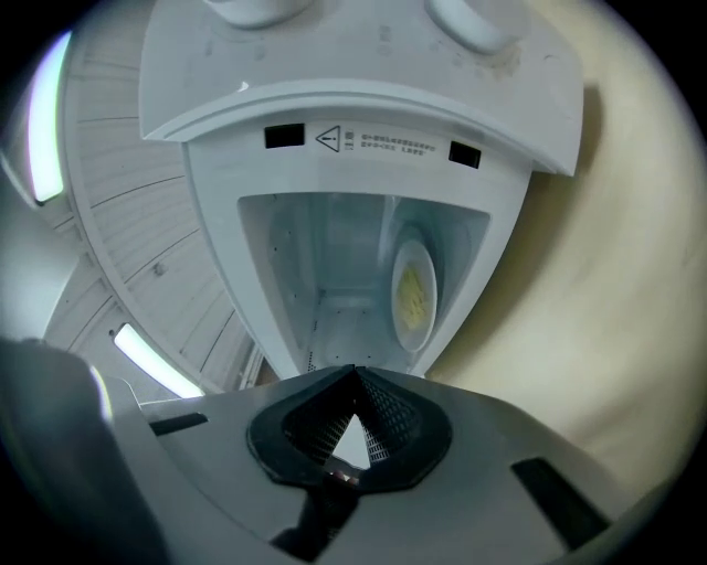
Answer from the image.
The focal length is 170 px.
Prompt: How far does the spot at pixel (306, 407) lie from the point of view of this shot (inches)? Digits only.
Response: 2.5

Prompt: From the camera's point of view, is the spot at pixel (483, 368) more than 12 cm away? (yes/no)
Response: Yes

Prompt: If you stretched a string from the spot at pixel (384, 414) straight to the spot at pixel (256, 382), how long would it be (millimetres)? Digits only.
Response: 2391

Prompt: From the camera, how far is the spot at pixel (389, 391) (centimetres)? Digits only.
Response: 7.3

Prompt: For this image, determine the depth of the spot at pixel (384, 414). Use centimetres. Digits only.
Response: 7.5

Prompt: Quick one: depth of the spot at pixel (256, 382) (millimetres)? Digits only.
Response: 1720

